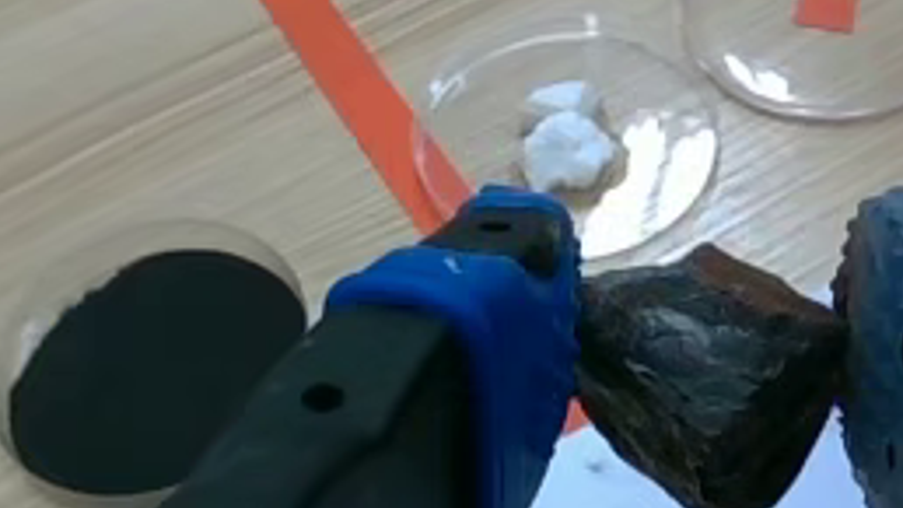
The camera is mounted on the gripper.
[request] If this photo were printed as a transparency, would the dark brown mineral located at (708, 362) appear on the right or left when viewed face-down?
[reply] left
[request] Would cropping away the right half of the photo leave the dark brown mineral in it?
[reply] no
